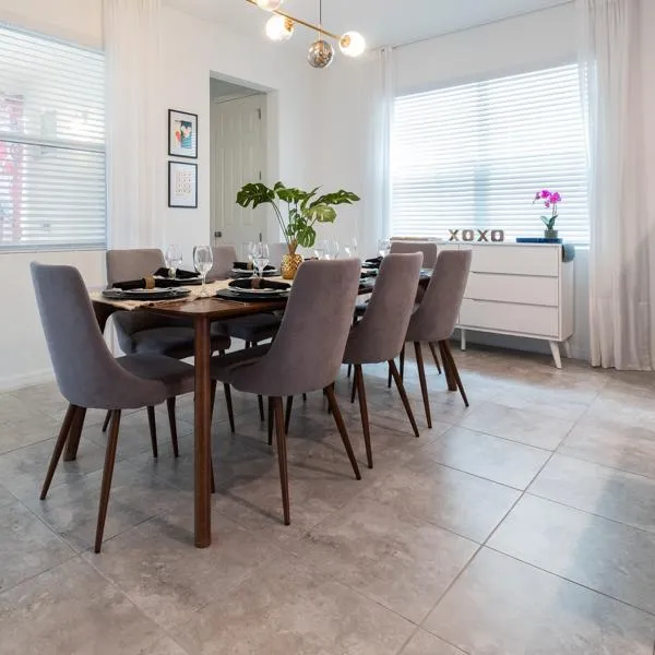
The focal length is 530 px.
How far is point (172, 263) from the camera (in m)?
2.21
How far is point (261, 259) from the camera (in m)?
2.54
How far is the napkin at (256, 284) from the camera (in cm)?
219.9
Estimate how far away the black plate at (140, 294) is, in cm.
193.8
